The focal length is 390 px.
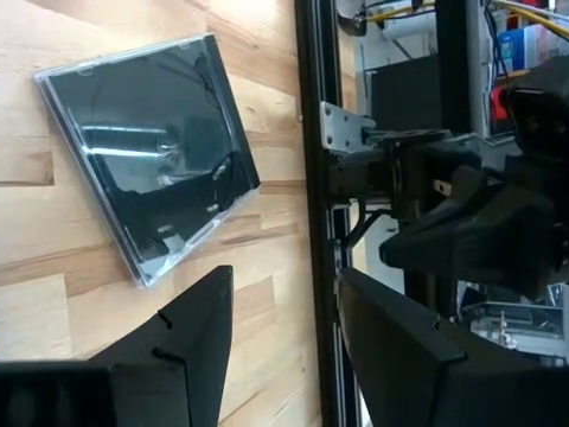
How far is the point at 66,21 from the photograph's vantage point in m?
0.189

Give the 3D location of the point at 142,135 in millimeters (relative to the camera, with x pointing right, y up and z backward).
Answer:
(-87, 47, -228)

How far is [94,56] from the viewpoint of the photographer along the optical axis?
0.202 meters

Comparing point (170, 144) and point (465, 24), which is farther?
point (465, 24)

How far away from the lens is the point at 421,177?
1.037 feet

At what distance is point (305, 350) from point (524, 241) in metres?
0.259

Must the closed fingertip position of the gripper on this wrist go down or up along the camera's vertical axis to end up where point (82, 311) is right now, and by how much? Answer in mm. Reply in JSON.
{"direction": "down", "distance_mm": 31}

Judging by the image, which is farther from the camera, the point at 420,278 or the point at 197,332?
the point at 420,278

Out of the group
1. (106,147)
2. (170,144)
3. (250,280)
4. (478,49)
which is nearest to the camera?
(106,147)

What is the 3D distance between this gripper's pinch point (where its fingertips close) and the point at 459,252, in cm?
14.0

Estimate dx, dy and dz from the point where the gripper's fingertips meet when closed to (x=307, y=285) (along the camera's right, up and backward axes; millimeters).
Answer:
(23, -57, -307)

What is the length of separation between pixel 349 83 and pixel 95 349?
1.505 feet

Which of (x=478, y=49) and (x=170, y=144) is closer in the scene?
(x=170, y=144)

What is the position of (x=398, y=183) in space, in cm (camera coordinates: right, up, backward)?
(11.0, 2.9, -38.2)

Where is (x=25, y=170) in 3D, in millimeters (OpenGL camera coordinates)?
(-121, 20, -169)

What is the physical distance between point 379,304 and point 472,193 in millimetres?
176

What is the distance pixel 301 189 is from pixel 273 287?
0.113 m

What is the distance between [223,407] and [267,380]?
0.063 metres

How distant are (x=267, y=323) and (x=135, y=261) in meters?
0.161

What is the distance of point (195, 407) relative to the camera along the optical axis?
0.062 meters

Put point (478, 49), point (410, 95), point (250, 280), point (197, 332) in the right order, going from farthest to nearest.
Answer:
point (410, 95) → point (478, 49) → point (250, 280) → point (197, 332)

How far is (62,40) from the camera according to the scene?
0.186 meters

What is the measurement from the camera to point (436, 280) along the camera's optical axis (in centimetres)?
71.5

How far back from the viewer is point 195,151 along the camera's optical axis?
267 millimetres

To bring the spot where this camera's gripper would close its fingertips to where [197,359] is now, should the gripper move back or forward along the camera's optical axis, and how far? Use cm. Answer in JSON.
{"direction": "back", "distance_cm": 4.8}

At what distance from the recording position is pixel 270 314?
1.149 feet

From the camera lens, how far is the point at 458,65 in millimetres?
659
